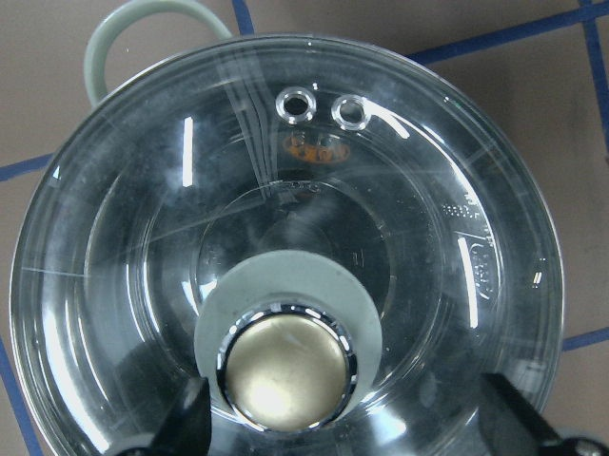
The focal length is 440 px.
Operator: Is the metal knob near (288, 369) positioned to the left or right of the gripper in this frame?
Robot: Left
